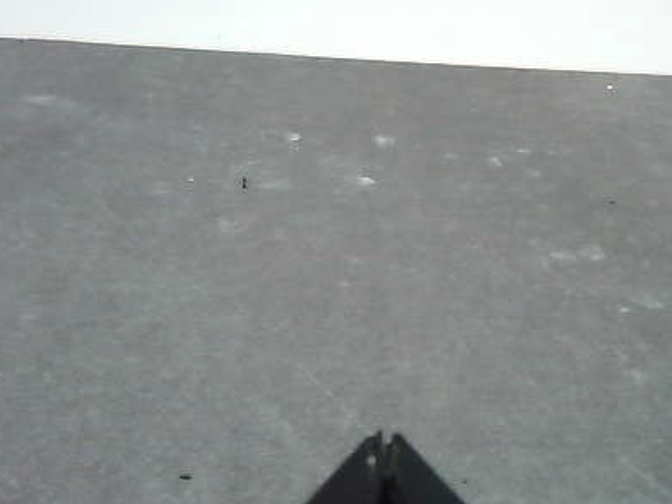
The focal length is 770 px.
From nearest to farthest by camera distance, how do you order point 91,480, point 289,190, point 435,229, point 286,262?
point 91,480, point 286,262, point 435,229, point 289,190

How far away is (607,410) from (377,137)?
302mm

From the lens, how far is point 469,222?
1.496 ft

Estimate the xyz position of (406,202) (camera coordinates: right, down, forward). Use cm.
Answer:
(4.3, -3.0, 47.7)

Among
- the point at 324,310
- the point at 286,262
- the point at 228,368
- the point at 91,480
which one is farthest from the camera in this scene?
the point at 286,262

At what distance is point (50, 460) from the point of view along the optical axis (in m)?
0.281

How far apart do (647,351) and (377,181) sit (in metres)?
0.210

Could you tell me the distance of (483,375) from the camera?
333mm

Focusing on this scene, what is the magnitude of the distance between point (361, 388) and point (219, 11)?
486mm

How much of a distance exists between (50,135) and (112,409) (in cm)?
28.6

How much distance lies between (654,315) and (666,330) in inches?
0.53

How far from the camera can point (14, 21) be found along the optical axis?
2.329 ft

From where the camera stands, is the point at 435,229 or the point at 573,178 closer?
the point at 435,229

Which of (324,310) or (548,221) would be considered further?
(548,221)

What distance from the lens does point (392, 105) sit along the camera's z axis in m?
0.627

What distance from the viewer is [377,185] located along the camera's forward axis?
49.5cm

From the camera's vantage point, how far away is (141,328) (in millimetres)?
352

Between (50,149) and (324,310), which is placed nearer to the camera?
(324,310)

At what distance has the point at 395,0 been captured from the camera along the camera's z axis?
706mm

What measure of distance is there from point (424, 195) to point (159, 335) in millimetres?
205

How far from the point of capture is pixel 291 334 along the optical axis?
1.157ft

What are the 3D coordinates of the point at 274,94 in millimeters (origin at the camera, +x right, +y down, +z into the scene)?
(-48, -125, 631)

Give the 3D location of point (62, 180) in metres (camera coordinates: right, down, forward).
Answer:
(-0.162, -0.042, 0.479)
